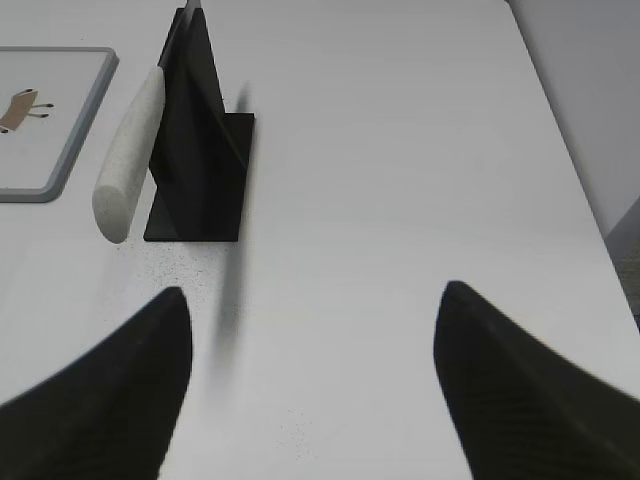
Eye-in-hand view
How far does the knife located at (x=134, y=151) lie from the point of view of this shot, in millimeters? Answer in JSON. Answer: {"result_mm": 277}
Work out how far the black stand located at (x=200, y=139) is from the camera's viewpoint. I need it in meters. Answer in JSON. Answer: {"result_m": 0.399}
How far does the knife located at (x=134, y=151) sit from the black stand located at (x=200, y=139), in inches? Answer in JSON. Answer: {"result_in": 5.0}
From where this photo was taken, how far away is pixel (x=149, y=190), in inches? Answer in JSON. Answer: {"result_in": 17.6}
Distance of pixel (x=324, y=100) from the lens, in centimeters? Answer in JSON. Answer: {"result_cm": 52.0}
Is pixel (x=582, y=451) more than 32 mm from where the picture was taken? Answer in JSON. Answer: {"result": true}
